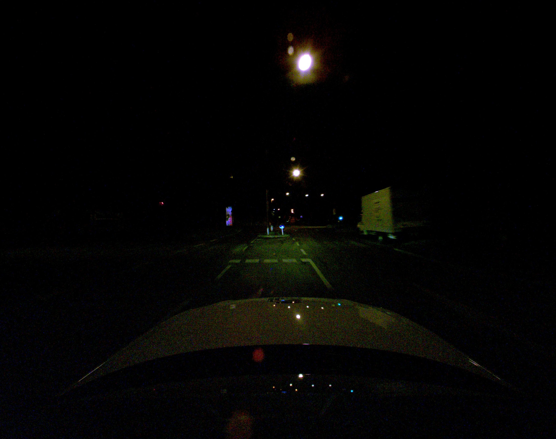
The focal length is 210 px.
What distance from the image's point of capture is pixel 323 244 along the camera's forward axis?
1203 cm

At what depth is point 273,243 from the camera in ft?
43.3

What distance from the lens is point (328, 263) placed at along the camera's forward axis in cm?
710

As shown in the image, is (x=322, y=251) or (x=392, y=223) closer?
(x=322, y=251)

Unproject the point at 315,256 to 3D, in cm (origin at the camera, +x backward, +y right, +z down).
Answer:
(-834, 134, 152)

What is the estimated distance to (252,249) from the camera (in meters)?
10.6

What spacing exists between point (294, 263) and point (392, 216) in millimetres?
6171

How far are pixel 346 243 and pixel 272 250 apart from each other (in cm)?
499

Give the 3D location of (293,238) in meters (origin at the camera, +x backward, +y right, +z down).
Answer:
(-15.85, 0.91, 1.54)

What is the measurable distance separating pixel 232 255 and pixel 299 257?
2.85 metres

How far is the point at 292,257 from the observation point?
8.36m

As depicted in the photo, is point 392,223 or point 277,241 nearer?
point 392,223

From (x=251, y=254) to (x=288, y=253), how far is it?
5.46 feet

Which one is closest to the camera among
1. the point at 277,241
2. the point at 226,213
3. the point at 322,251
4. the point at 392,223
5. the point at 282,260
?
the point at 282,260

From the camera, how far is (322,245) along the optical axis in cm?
1186

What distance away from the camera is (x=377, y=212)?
1198cm

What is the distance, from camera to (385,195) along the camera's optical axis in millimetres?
10865

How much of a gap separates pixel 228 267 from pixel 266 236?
11.8 meters

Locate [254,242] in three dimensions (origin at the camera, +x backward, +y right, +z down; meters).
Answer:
(-14.03, -1.83, 1.61)

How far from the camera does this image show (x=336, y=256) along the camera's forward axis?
8.28m

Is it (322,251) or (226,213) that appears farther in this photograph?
(226,213)

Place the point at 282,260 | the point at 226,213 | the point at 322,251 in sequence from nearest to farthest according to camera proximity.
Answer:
the point at 282,260 < the point at 322,251 < the point at 226,213

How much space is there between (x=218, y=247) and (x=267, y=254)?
408cm
